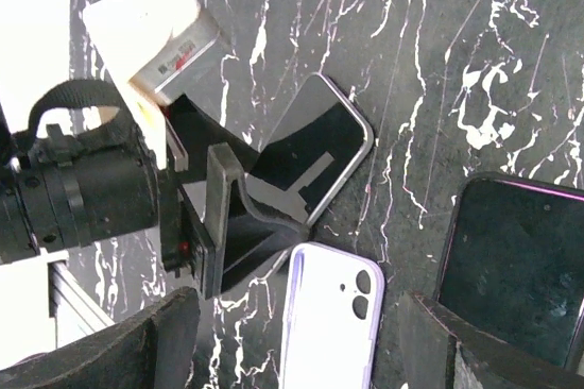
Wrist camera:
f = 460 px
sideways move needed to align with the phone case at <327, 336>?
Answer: right by 14 millimetres
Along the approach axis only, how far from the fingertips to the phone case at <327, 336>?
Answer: approximately 77 millimetres
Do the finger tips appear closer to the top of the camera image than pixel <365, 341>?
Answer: yes
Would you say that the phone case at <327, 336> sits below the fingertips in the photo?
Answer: yes
